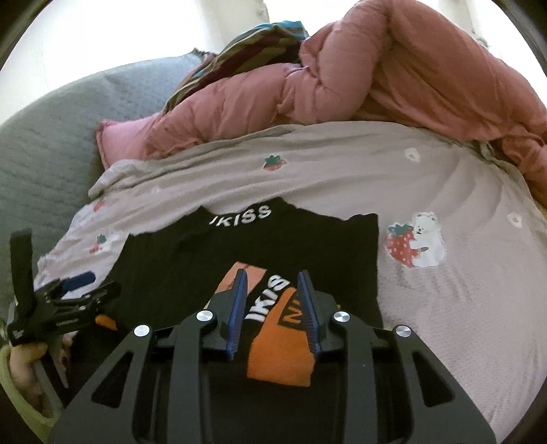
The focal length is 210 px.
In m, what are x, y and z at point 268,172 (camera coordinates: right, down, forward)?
(-0.006, -0.098, 0.383)

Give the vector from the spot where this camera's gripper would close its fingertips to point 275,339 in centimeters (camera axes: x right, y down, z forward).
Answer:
(0.2, 5.4, 1.9)

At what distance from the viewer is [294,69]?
16.98 inches

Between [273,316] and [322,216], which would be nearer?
[273,316]

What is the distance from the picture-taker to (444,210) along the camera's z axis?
0.728ft

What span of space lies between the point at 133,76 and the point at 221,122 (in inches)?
35.28

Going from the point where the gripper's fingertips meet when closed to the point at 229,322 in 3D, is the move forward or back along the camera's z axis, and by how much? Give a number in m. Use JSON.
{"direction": "back", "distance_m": 0.052}

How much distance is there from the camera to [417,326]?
0.139m

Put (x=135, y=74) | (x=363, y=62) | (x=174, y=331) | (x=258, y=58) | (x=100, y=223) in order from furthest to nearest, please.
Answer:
(x=135, y=74)
(x=258, y=58)
(x=100, y=223)
(x=363, y=62)
(x=174, y=331)

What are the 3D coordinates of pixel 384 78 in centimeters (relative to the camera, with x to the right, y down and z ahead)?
(27.4, -36.0, 36.4)

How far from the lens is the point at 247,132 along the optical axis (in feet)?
1.615

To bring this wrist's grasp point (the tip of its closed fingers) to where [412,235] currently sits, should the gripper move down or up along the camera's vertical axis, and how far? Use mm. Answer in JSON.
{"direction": "up", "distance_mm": 23}

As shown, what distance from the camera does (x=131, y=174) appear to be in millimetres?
559

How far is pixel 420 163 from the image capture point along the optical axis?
30.7 centimetres

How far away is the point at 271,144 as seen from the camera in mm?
458

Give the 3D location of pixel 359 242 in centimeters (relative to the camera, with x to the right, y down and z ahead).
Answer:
(9.3, 1.9, 21.0)

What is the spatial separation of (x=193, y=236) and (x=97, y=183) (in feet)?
1.894

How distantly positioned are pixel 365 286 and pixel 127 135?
2.948 feet

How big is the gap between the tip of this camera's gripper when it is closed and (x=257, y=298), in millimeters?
67

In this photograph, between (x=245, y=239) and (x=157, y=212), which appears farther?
(x=157, y=212)

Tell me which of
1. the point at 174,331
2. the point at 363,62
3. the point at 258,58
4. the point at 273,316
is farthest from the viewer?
the point at 258,58

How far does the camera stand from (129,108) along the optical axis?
75.0 cm

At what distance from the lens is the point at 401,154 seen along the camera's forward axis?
335 millimetres

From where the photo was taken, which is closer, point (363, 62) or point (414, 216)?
point (414, 216)

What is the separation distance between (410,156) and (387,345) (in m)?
0.389

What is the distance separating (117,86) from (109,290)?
110.4cm

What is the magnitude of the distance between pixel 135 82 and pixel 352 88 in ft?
3.680
